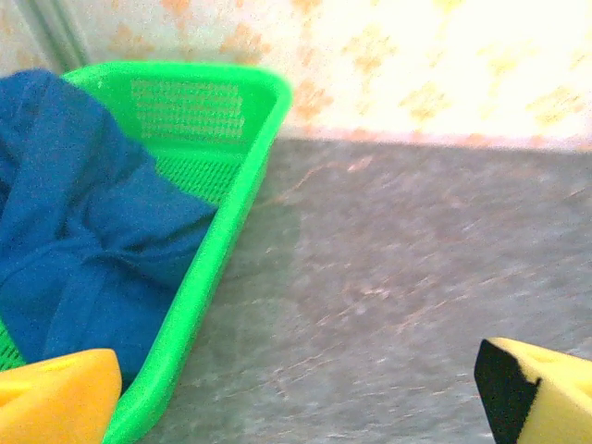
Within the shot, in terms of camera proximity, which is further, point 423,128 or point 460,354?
point 423,128

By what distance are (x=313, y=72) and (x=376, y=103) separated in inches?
3.37

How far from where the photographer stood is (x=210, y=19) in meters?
0.401

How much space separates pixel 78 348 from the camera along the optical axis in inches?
8.11

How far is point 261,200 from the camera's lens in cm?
38.4

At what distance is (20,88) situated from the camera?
320 millimetres

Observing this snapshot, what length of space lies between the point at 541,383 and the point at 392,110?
416 mm

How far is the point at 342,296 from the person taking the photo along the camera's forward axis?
30.1 cm

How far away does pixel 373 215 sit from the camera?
36.3 cm

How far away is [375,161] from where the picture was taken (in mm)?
421

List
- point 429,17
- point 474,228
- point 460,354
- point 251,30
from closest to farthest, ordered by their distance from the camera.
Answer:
1. point 460,354
2. point 474,228
3. point 429,17
4. point 251,30

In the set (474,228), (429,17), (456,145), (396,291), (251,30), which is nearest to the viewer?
(396,291)

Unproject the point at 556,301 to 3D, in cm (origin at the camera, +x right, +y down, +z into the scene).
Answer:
(21.2, 6.3, 28.9)

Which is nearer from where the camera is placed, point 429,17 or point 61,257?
point 61,257

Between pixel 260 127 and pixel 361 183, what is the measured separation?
12.6 centimetres

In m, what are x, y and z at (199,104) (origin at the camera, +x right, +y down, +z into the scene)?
(-0.101, -0.130, 0.396)

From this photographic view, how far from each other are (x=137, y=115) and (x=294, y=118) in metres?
0.189

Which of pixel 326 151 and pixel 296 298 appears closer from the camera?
pixel 296 298

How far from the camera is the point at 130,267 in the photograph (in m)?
0.238

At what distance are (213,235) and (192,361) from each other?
10.6 centimetres

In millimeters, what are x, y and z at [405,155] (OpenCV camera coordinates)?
(134, -79, 426)

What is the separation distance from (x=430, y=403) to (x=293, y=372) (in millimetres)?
95

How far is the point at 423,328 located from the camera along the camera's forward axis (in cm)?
27.8
